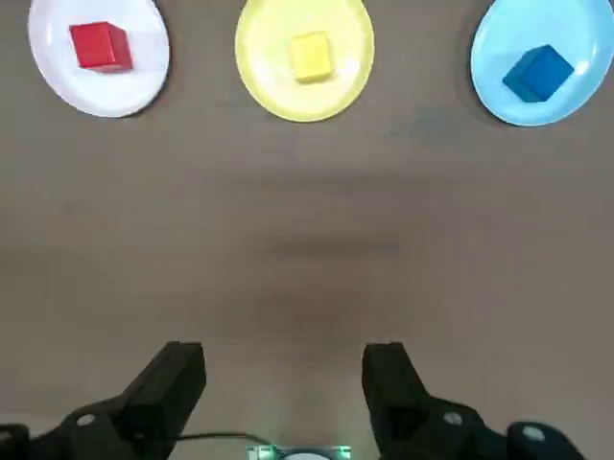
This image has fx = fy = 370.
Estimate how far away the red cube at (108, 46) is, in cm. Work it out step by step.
Physical size ≈ 6.6 cm
Edge pixels: (75, 50), (129, 44)
Apparent size = √((129 − 75)² + (50 − 44)²) = 54 px
Distance from the camera = focal length × physical size ÷ apparent size = 370 × 6.6 ÷ 54 = 45.2 cm
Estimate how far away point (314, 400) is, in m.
0.67
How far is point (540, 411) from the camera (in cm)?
66.9
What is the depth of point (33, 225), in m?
0.58
